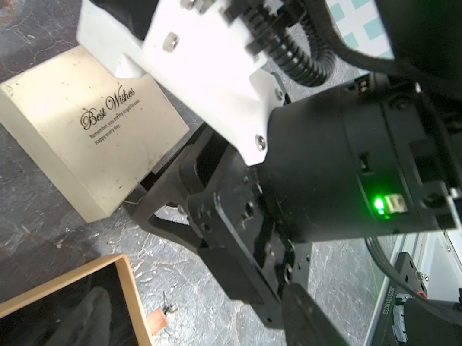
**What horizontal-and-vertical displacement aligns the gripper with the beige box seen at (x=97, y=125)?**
The move is 5.3 cm to the left and 2.4 cm up.

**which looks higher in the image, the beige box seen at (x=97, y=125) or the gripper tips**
In the image, the beige box seen at (x=97, y=125) appears higher than the gripper tips.

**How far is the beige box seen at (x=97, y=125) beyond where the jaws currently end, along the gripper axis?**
Around 8.2 cm to go.

